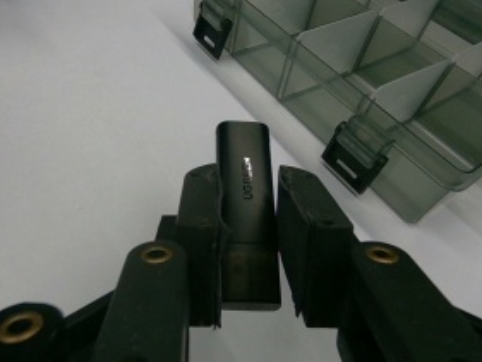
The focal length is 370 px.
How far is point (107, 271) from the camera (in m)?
0.144
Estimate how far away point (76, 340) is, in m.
0.062
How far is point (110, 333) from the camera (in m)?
0.050
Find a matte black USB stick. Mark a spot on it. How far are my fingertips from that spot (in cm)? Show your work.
Where the fingertips would meet: pixel (246, 196), depth ≈ 11.2 cm
Matte black USB stick: pixel (249, 268), depth ≈ 8.3 cm
Ahead = object depth − fingertip depth = 8.3 − 11.2 = -2.9 cm
Right of the fingertips ≈ -0.2 cm
Down from the fingertips ≈ 1.4 cm
Total distance = √(ahead² + right² + down²) = √((-2.9)² + (-0.2)² + 1.4²) = 3.2 cm
